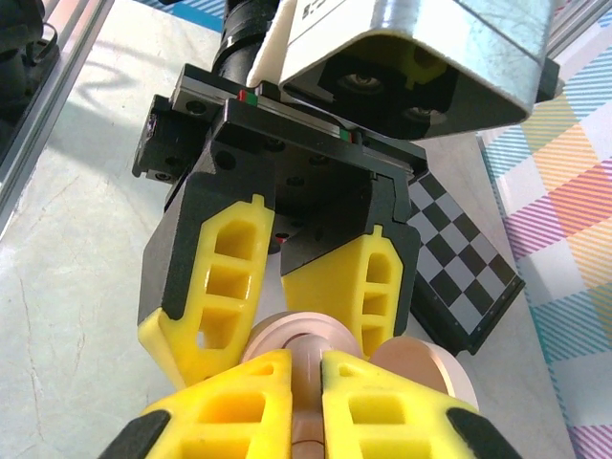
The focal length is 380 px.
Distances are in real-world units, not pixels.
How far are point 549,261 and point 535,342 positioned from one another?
0.447 feet

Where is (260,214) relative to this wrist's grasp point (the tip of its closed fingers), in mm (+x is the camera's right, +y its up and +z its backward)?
(-13, 39, -10)

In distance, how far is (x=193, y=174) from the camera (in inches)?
3.75

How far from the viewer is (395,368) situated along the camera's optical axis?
0.10 metres

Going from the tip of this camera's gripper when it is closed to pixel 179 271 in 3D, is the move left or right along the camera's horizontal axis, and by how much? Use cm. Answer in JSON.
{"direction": "left", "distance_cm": 3.2}

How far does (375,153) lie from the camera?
0.15 metres

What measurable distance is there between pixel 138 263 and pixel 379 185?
12.61 inches

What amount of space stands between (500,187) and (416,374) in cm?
73.5

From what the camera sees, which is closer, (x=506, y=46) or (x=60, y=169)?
(x=506, y=46)

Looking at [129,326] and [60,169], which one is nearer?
[129,326]

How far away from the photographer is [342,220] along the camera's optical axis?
144mm

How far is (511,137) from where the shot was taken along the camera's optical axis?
735mm

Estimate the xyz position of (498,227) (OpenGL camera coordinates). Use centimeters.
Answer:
(35.4, 0.7, -67.1)

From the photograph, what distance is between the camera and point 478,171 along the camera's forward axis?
0.73m

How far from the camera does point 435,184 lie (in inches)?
22.95

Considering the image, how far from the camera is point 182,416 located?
6.2 cm

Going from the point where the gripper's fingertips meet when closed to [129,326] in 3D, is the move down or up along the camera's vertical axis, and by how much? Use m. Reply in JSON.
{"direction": "down", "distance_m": 0.056}

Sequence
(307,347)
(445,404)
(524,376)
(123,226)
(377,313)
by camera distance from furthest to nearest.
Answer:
(524,376)
(123,226)
(377,313)
(307,347)
(445,404)

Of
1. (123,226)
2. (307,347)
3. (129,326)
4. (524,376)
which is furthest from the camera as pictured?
(524,376)

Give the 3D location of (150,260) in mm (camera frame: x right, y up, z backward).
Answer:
(-48, -9, -120)

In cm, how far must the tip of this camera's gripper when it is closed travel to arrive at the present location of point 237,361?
2.1

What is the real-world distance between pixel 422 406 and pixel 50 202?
16.65 inches

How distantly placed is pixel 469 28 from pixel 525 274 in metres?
0.69

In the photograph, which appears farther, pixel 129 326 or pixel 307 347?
pixel 129 326

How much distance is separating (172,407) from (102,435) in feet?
1.03

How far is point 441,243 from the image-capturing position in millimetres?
524

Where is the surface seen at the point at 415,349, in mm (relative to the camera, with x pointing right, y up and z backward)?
(31, -32, -101)
